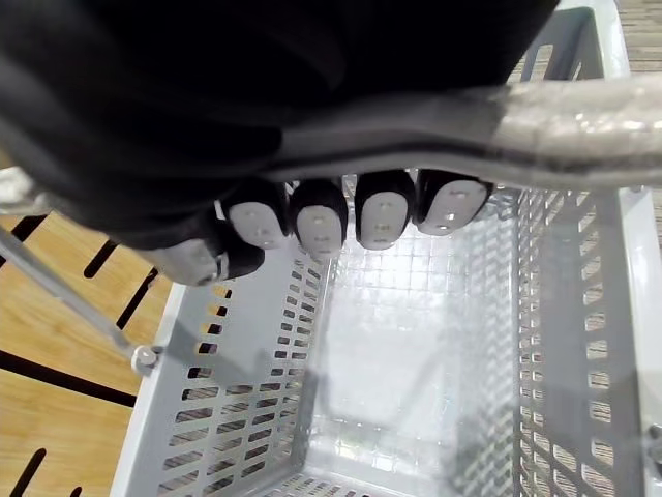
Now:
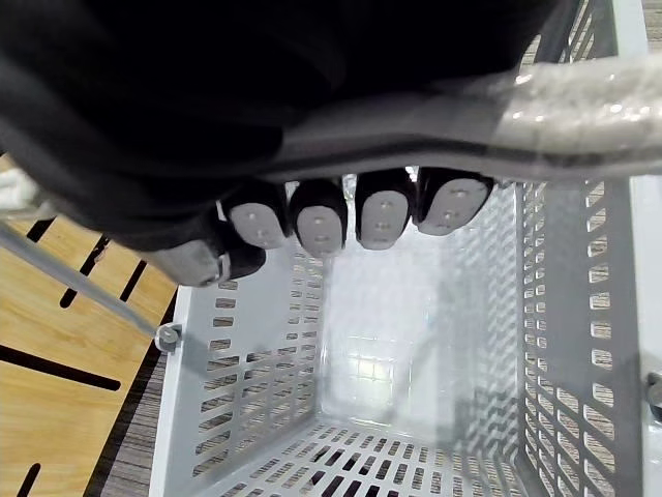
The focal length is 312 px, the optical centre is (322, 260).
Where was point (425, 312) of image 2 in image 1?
[500, 376]
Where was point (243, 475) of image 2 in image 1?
out of view
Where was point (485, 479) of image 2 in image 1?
out of view
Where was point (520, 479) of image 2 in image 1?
out of view
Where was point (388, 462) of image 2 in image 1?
out of view
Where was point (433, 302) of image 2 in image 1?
[510, 367]
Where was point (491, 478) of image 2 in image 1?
out of view
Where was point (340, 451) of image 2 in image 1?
out of view
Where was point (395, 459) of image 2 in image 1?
out of view
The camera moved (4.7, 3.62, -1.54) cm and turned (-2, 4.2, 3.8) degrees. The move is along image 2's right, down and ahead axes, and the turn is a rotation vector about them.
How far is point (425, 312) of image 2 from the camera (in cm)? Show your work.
Match in image 1: (500, 376)
Lens distortion: small
Without the rotation = (500, 376) rotated by (2, -4.2, -3.8) degrees = (476, 349)
Disparity in x = 476 - 425 = 51 px
Pixels from centre = 476 - 322 = 154 px
Depth = (focal length × move right - pixels from centre × move ahead) / disparity = (312 × 4.7 - 154 × (-1.54)) / 51 = (1466.4 - (-237.16)) / 51 = 1703.56 / 51 = 33.4 cm
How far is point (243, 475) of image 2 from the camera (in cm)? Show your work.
Match in image 1: out of view, so can't triangulate
Depth ≈ 23.6 cm
